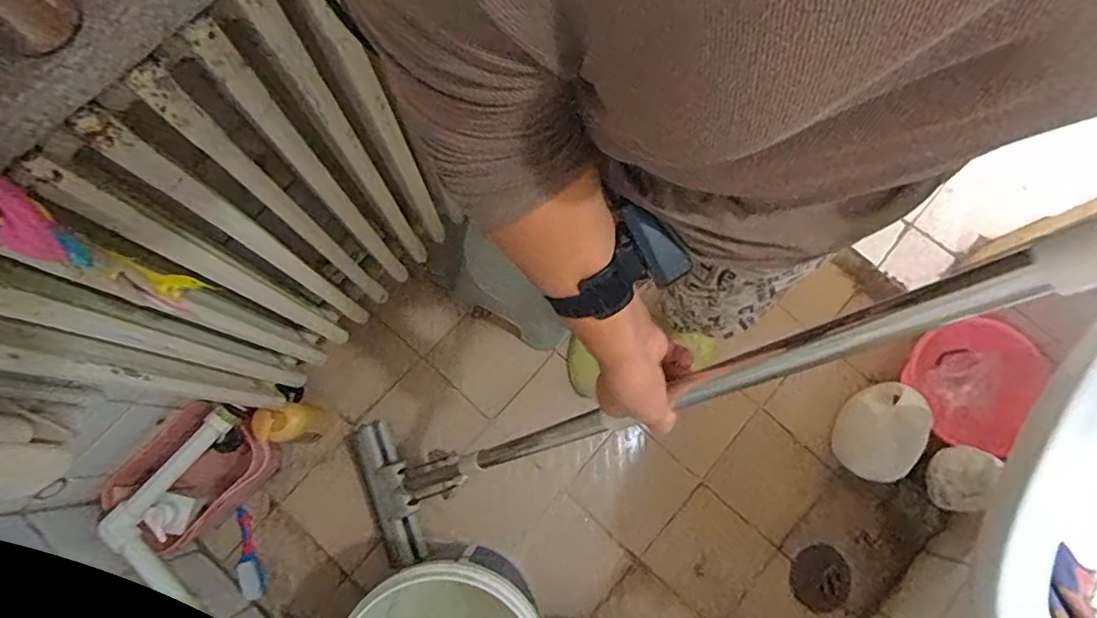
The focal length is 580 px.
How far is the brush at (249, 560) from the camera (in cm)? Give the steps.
Edge pixels: (236, 511), (257, 599)
Physical size parallel to the image plane ≈ 17.7 cm
Apparent size = sqrt((257 - 236)^2 + (599 - 511)^2) = 90 px
Depth = focal length * physical size / apparent size = 580 * 17.7 / 90 = 114.1 cm
